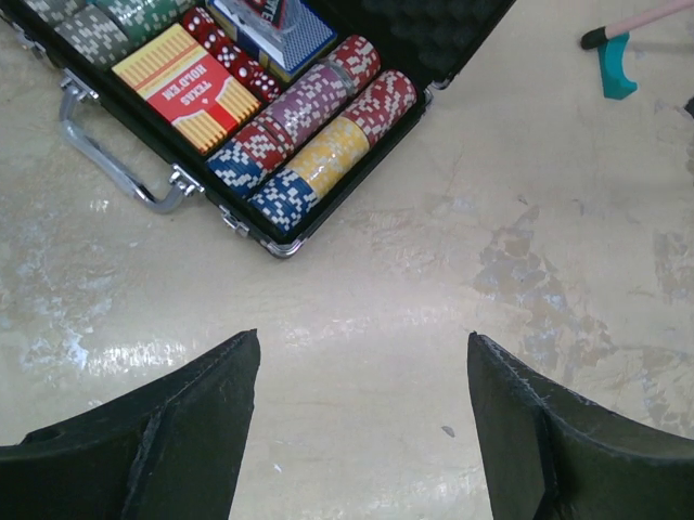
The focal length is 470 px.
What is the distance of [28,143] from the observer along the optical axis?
1.246 feet

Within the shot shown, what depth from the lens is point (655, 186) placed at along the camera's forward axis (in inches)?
19.78

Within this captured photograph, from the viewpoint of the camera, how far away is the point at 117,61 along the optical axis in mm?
379

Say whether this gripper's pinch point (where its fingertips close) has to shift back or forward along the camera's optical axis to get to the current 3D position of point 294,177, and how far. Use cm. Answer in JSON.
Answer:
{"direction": "forward", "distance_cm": 21.9}

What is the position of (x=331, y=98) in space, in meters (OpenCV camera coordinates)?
(-0.012, -0.135, 0.392)

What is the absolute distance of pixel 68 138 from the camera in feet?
1.234

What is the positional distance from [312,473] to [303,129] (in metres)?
0.277

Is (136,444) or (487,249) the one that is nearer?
(136,444)

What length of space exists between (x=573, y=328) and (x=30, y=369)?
1.510ft

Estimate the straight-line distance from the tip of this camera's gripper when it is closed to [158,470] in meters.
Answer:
0.076

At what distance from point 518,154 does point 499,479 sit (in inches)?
16.72

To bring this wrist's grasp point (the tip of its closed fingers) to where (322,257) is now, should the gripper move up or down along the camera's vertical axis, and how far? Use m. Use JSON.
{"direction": "up", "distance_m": 0.028}

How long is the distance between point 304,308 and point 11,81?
0.289 meters

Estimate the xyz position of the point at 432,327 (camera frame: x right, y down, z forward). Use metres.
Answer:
(0.078, 0.061, 0.416)

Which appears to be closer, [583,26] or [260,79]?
[260,79]

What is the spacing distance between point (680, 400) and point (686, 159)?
0.282 metres

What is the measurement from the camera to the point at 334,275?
0.407 metres

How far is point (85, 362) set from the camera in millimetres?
357

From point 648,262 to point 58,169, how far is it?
1.861ft

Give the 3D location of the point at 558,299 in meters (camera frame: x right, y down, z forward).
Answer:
(0.212, 0.040, 0.448)

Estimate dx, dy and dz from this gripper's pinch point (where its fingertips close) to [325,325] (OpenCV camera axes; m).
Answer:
(-0.022, 0.030, 0.249)

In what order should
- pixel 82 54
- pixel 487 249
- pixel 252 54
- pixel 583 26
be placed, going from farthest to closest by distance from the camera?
pixel 583 26, pixel 487 249, pixel 252 54, pixel 82 54

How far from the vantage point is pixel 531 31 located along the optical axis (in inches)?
20.02

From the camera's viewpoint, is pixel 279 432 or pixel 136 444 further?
pixel 279 432

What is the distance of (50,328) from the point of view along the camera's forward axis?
35.7cm

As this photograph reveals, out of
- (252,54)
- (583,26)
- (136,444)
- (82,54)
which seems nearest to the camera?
(136,444)

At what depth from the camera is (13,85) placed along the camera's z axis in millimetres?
386
